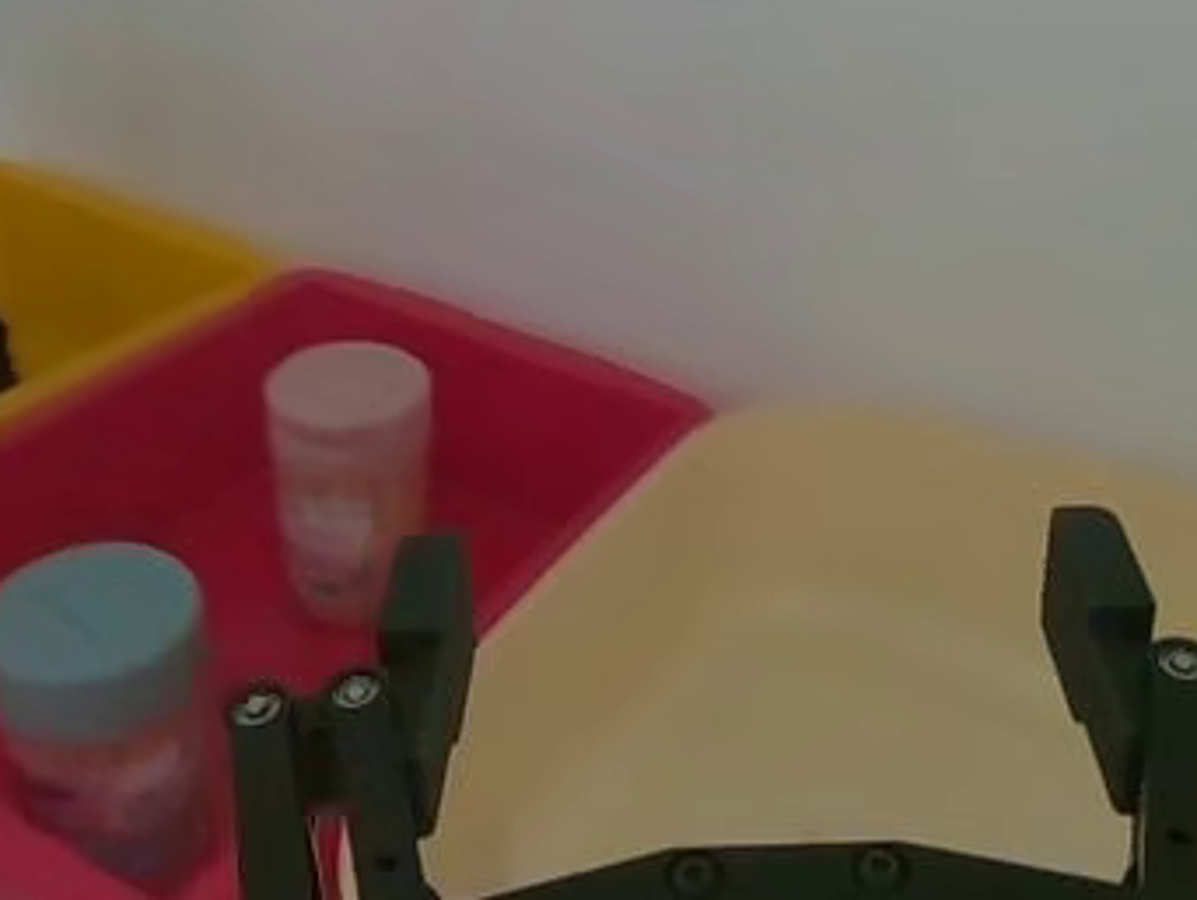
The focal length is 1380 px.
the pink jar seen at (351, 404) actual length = 0.09 metres
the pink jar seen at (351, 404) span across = 0.04 metres
